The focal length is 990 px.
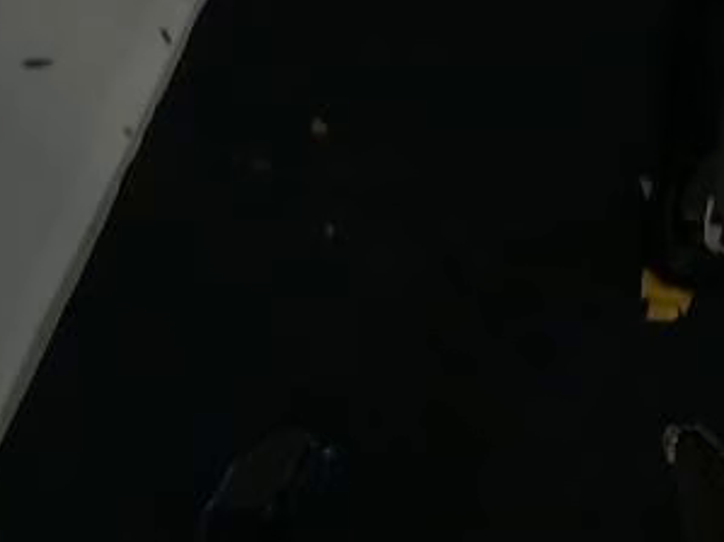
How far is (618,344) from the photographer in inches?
24.27

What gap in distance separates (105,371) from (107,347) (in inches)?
0.71

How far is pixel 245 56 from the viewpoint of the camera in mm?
647

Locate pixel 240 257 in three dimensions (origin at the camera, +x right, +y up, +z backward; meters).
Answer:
(-0.080, 0.008, -0.667)

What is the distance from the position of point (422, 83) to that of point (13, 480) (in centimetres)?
41.5

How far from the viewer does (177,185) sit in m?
0.671

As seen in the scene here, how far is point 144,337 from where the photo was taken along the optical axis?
2.273 feet

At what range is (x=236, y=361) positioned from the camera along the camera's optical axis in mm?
679

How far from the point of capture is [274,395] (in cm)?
67.7

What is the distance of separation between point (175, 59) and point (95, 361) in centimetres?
21.7

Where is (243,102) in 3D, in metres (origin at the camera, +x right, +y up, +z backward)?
(-0.076, 0.108, -0.652)

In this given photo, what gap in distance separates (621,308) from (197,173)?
0.953ft

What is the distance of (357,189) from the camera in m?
0.642

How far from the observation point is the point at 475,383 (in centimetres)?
64.2

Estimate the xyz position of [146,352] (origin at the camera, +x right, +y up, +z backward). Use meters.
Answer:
(-0.149, -0.057, -0.694)

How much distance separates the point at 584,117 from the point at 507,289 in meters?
0.117

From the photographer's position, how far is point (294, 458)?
3.75 inches

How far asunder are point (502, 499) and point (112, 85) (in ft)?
1.239
